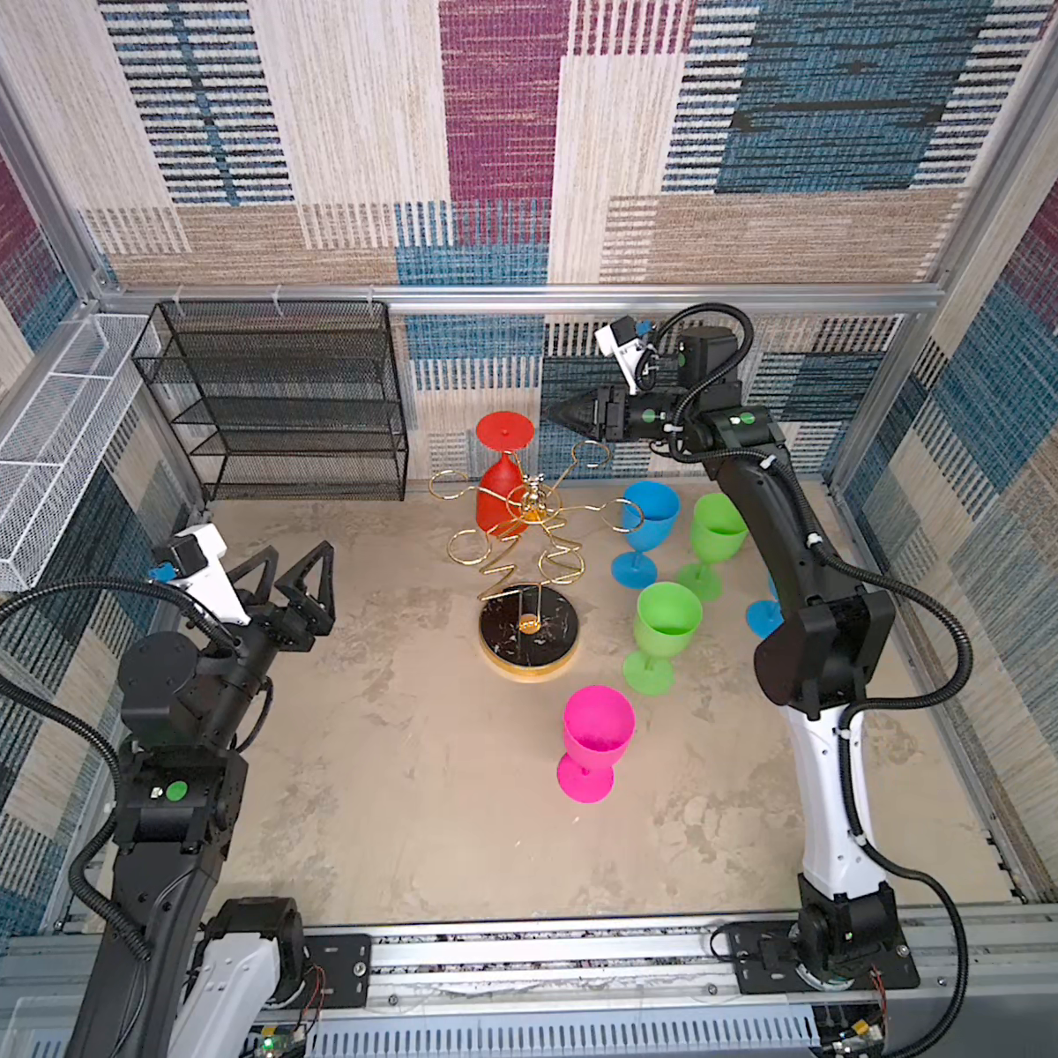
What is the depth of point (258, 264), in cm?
93.1
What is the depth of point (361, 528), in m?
1.17
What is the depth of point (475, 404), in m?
1.14
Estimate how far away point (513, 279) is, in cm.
96.1
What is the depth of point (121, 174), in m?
0.83
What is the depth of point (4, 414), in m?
0.77
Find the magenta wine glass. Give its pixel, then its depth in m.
(599, 720), 0.796 m
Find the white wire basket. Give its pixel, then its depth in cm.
(8, 528), 72.2 cm
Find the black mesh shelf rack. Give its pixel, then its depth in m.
(293, 397), 1.115 m
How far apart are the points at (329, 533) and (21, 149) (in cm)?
64.0
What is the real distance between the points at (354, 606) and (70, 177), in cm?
67.5
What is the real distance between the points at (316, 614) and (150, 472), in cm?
69.7
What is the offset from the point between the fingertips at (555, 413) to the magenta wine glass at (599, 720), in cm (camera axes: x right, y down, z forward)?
4.6, 37.7, -6.0
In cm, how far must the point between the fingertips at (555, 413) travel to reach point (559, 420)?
3.8
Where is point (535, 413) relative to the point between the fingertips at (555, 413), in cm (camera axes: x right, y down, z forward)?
-2.4, -0.7, 3.2
